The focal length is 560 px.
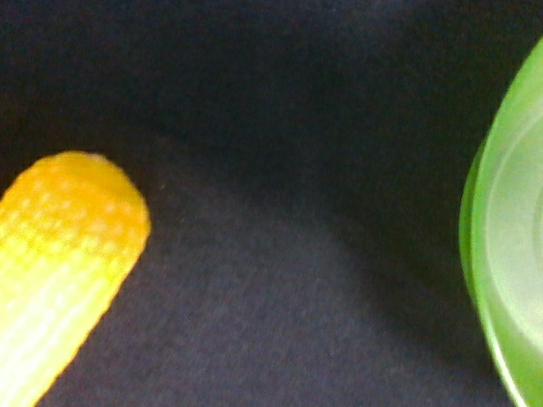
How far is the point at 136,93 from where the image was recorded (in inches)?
6.14

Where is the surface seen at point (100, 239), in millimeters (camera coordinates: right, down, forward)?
(-39, 8, 129)

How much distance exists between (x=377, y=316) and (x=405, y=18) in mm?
81

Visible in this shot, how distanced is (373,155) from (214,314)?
61 millimetres

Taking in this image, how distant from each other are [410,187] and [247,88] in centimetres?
5.2

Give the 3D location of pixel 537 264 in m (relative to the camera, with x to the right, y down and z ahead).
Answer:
(0.070, 0.016, 0.149)

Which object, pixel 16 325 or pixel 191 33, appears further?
pixel 191 33

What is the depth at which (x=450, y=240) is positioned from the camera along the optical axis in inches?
5.98

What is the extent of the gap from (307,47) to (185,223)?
0.059 metres

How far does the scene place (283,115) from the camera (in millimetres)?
154

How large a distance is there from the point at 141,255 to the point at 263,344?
0.135ft

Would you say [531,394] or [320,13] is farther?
[320,13]

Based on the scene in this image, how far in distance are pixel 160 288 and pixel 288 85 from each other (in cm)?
6.6

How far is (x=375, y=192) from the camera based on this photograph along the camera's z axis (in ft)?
0.501

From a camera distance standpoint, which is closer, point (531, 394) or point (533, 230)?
point (531, 394)

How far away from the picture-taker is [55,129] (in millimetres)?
157

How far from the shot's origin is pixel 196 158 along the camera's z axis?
0.155 meters

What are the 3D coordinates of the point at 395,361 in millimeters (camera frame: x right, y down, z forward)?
(33, 42, 152)

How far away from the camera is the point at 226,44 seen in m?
0.155

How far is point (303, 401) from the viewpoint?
15.3 cm

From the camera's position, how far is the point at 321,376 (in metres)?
0.152
